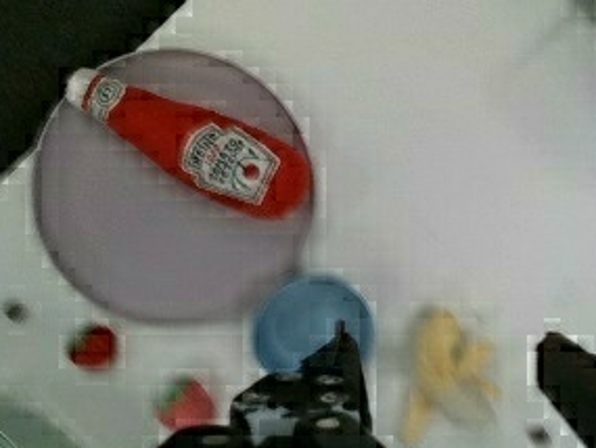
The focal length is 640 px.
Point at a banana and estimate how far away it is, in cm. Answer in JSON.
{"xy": [444, 367], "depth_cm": 61.8}
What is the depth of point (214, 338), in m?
0.61
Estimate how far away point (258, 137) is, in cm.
57.4
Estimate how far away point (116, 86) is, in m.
0.58
